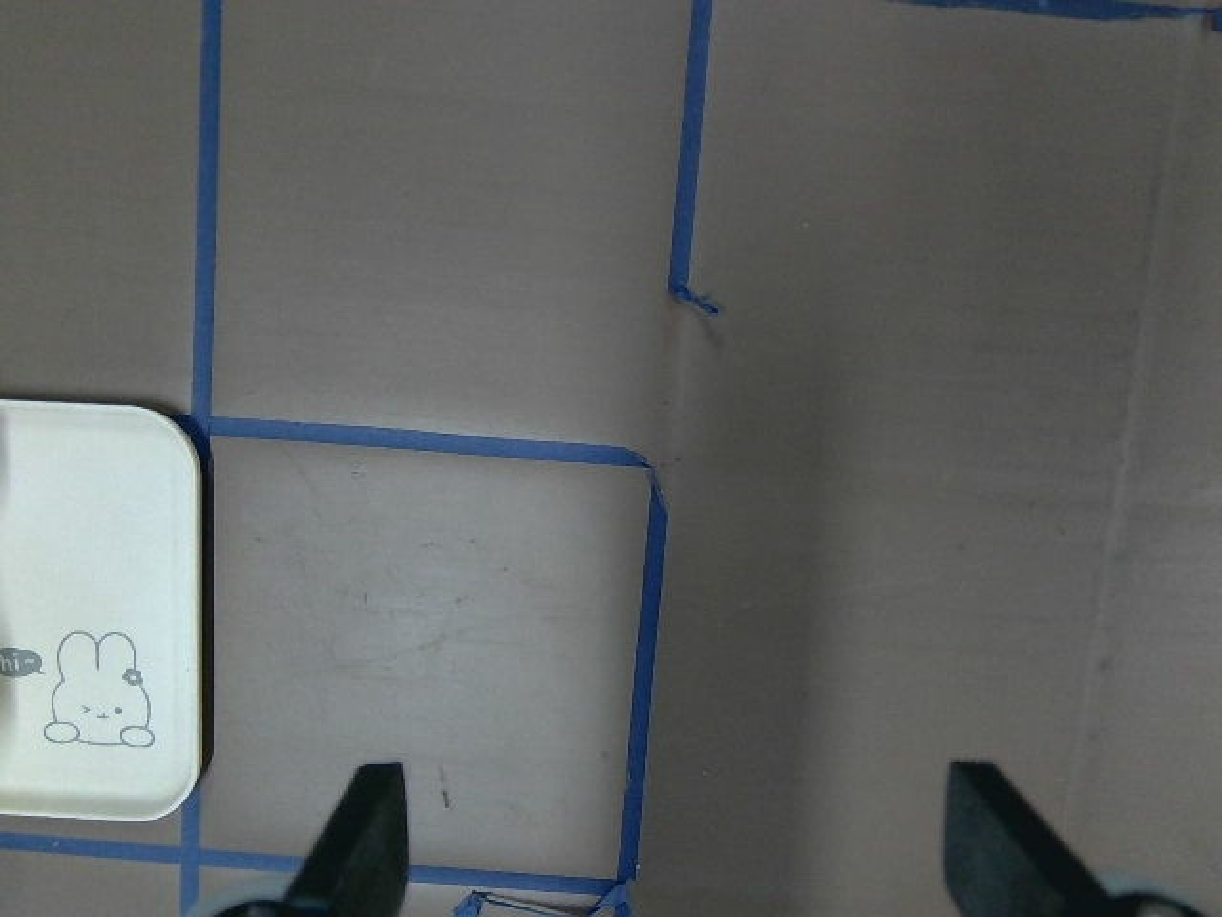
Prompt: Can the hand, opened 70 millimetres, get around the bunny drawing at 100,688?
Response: yes

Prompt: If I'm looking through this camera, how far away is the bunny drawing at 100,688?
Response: 47 centimetres.

